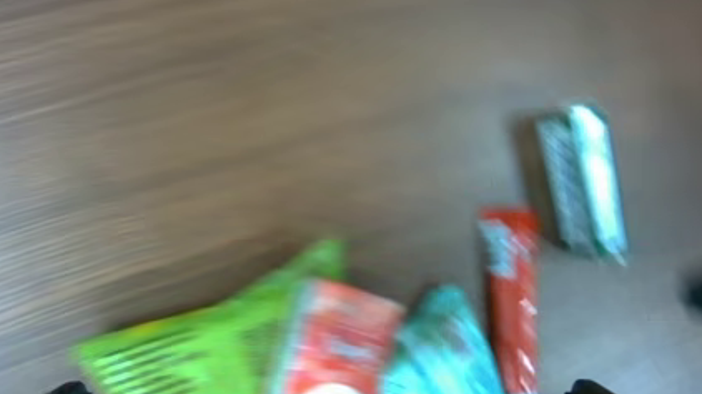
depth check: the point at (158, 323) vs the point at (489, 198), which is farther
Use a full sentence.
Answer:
Of the point at (158, 323) and the point at (489, 198), the more remote from the camera is the point at (489, 198).
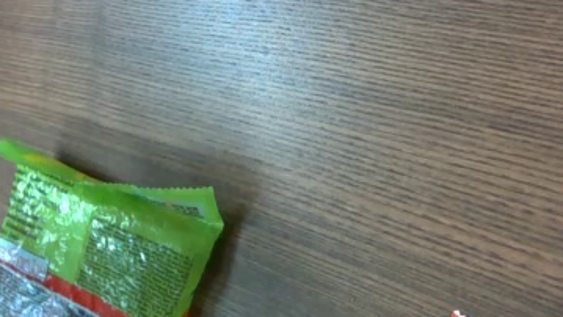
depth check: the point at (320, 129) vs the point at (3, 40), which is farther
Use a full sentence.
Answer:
Of the point at (320, 129) and the point at (3, 40), the more remote from the camera is the point at (3, 40).
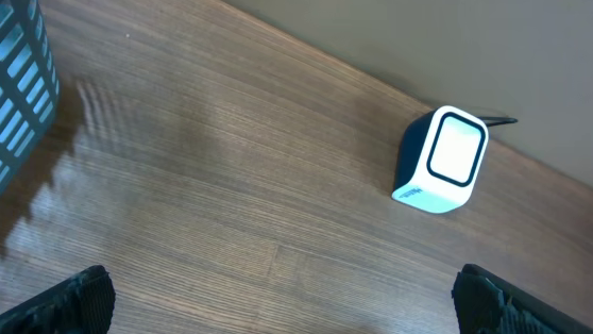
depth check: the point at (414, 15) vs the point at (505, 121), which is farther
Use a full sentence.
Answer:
Of the point at (414, 15) and the point at (505, 121), the more remote from the camera is the point at (505, 121).
